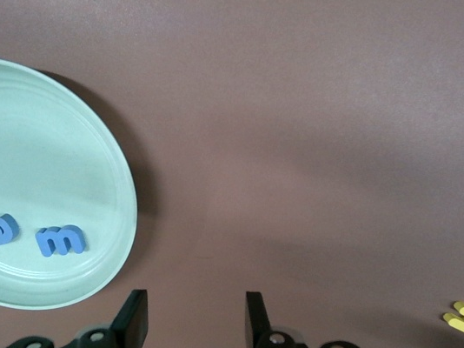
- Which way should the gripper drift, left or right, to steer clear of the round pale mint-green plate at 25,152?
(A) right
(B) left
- (A)
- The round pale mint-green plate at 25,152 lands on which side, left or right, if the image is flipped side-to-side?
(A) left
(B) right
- (B)
